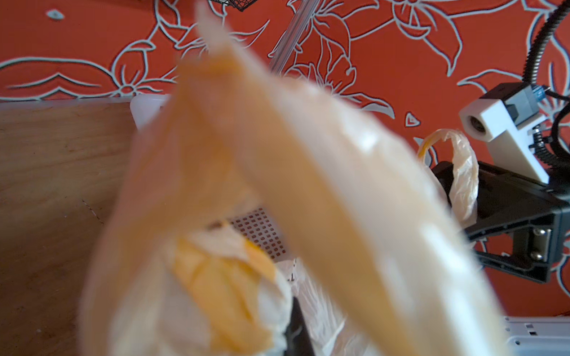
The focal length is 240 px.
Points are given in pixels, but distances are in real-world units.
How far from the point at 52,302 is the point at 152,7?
46.1 centimetres

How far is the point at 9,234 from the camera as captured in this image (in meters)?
0.289

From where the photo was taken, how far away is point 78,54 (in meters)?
0.416

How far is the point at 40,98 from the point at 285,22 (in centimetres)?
61.8

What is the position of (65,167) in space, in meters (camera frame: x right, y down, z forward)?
(-0.334, -0.016, 0.366)

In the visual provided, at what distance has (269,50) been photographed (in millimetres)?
774

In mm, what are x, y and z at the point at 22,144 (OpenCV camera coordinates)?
(-386, -46, 353)

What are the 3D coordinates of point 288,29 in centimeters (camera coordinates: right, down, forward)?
(1.1, -44.2, 75.9)

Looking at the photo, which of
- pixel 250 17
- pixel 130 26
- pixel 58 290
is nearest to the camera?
pixel 58 290

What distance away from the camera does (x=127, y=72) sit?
499 millimetres

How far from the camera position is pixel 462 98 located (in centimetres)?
59.1

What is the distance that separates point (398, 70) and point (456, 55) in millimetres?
129

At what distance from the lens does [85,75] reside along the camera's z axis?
448 millimetres

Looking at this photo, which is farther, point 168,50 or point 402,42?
point 402,42

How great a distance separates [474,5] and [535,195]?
537 mm

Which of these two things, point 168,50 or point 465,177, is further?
point 168,50

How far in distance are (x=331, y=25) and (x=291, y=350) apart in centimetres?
81.2

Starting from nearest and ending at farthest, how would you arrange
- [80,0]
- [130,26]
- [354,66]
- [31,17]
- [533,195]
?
[533,195] < [31,17] < [80,0] < [130,26] < [354,66]

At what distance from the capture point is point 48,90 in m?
0.425

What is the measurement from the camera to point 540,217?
0.646 ft

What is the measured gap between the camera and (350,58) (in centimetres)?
71.1

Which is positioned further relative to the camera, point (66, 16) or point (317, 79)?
point (317, 79)

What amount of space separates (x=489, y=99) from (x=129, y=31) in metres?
0.565
